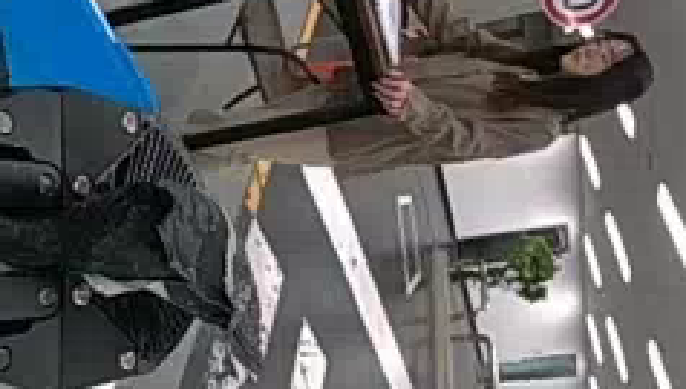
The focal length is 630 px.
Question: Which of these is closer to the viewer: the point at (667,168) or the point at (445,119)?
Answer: The point at (445,119).

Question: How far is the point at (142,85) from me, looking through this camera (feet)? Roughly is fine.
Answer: 2ft.

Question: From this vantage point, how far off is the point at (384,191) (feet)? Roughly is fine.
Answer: 20ft.

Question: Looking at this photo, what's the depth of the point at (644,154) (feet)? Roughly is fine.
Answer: 21ft.

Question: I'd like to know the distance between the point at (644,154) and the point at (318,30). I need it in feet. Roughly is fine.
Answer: 13ft.

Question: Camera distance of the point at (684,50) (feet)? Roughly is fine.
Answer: 16ft.

